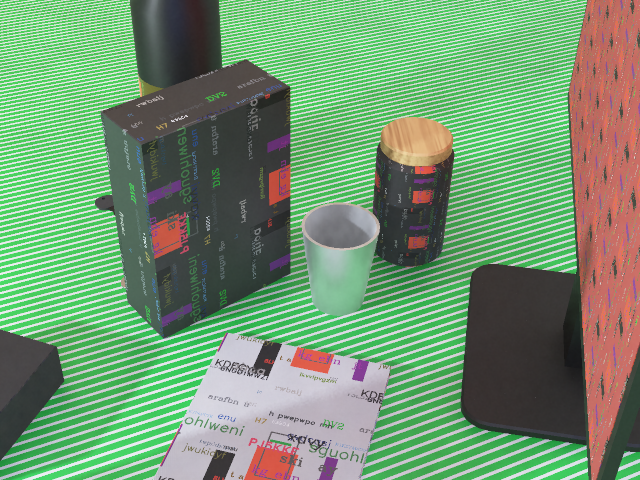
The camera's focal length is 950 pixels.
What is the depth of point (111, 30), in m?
1.399
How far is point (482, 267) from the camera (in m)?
0.971
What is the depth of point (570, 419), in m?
0.813
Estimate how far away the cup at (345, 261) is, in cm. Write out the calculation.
True span ≈ 10.7 cm
Opposite edges: (337, 203), (352, 312)
Span in pixels = sqrt((352 - 337)^2 + (312 - 203)^2) = 110 px
Distance from the camera = focal length * true span / span in pixels = 950 * 10.7 / 110 = 92.4 cm
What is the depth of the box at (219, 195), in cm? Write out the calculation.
True span ≈ 16.4 cm
Opposite edges: (115, 211), (289, 186)
Span in pixels = sqrt((289 - 115)^2 + (211 - 186)^2) = 176 px
Distance from the camera = focal length * true span / span in pixels = 950 * 16.4 / 176 = 88.5 cm
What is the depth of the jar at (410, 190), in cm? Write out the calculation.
True span ≈ 15.1 cm
Opposite edges: (401, 265), (420, 118)
Span in pixels = sqrt((420 - 401)^2 + (265 - 118)^2) = 148 px
Distance from the camera = focal length * true span / span in pixels = 950 * 15.1 / 148 = 96.9 cm
